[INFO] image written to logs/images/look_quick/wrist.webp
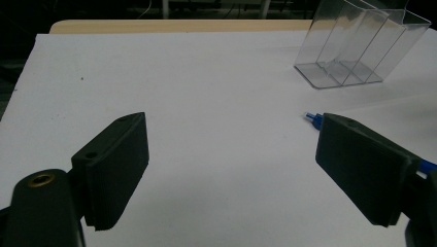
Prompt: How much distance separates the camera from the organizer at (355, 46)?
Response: approx. 25.3 centimeters

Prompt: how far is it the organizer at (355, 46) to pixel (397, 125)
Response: approx. 10.7 centimeters

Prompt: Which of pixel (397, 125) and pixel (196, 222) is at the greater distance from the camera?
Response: pixel (397, 125)

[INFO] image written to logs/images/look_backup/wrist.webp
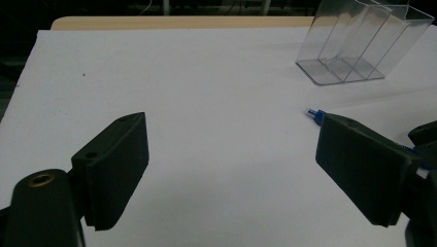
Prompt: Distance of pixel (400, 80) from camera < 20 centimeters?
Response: no

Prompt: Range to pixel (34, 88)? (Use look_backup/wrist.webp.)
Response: approx. 22.3 centimeters

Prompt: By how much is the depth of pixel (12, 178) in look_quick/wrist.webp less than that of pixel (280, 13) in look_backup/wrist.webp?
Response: 199.1 centimeters

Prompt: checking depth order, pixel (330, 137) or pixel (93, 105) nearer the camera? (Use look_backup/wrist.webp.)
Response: pixel (330, 137)

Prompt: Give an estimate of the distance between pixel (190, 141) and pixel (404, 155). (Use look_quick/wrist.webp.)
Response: approx. 16.4 centimeters

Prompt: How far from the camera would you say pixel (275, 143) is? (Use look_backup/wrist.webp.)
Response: approx. 21.6 centimeters

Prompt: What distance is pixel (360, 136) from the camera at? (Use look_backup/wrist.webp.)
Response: approx. 8.1 centimeters

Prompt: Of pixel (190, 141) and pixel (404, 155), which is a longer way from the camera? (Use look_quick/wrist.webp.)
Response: pixel (190, 141)

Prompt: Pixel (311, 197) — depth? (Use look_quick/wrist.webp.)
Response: approx. 18.4 centimeters

